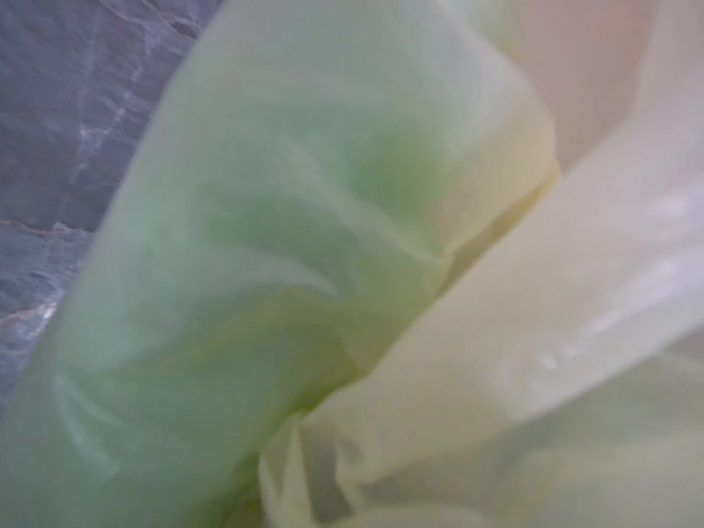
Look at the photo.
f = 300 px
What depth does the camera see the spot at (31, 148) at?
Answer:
7.2 cm
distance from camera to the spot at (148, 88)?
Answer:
8.1 cm
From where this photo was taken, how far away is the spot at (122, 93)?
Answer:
7.8 cm
